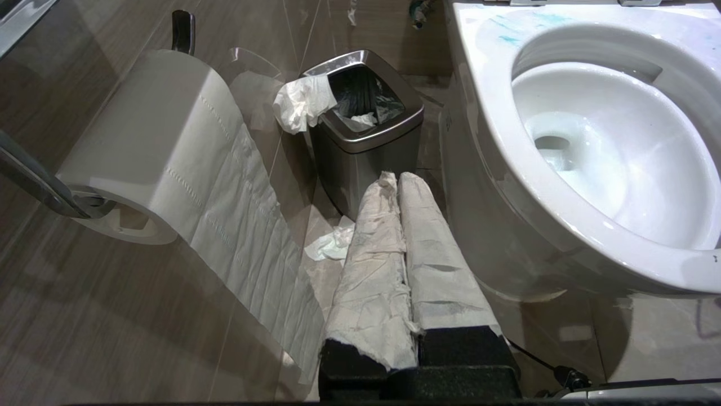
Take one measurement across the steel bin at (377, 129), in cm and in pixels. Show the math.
Actual span ≈ 22.1 cm
Opposite edges: (312, 144), (423, 119)
Span in the image = √((423 - 312)² + (144 - 119)²) = 114 px
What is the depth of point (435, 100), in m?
1.141
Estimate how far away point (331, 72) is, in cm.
72.3
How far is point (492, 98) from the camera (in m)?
0.488
